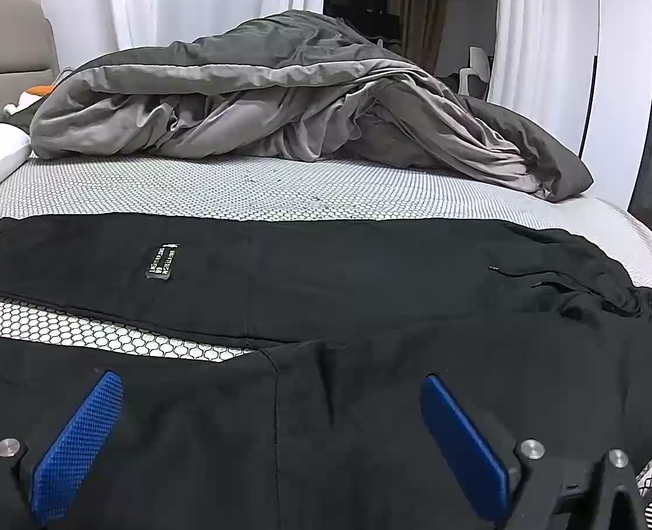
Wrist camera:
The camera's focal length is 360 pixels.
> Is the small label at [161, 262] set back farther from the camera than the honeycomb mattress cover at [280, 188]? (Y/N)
N
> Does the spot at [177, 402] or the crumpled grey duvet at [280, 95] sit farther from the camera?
The crumpled grey duvet at [280, 95]
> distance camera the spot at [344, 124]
938 mm
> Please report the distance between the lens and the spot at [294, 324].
307 mm
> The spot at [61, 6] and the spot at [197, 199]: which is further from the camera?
The spot at [61, 6]
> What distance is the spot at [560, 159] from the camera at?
1058 mm
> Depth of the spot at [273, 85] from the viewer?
756 mm
